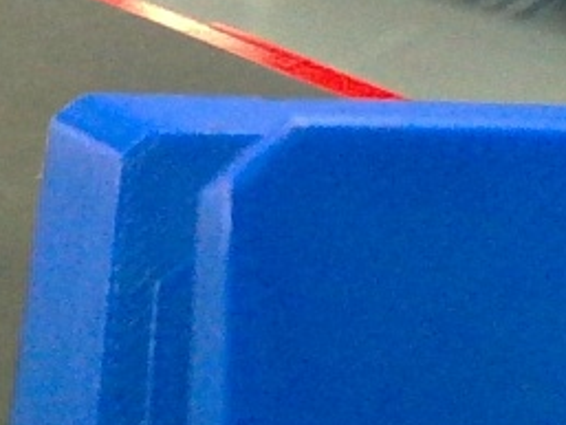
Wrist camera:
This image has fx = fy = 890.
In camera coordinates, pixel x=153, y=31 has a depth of 70.4 centimetres.
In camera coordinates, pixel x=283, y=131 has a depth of 6.5 centimetres.
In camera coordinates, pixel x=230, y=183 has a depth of 6.3 centimetres.
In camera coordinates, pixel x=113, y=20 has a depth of 71.9 centimetres.
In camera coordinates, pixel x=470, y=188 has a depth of 6.5 centimetres.
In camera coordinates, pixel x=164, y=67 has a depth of 65.4 centimetres.
